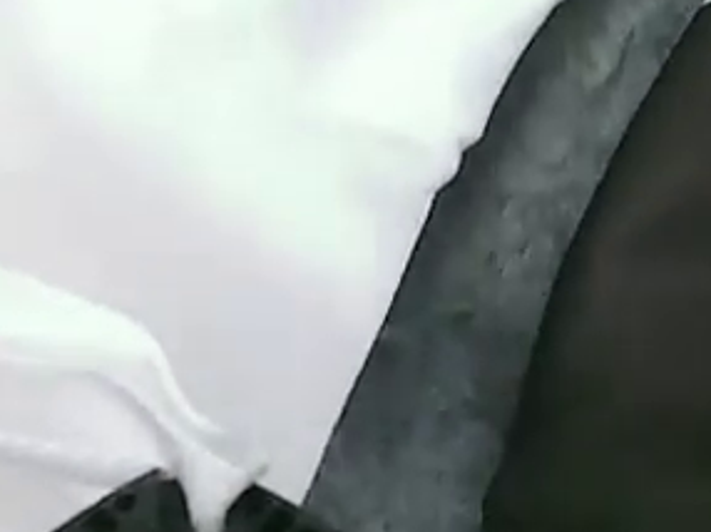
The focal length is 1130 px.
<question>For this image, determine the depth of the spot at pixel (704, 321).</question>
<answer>18.9 cm</answer>
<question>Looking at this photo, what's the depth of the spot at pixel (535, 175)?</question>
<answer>20.4 cm</answer>
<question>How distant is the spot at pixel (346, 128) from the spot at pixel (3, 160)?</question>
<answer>5.4 cm</answer>
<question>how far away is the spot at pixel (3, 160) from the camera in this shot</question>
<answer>17.4 cm</answer>
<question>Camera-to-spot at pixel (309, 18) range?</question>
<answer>18.1 cm</answer>
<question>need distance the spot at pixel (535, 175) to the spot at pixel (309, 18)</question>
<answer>5.1 cm</answer>
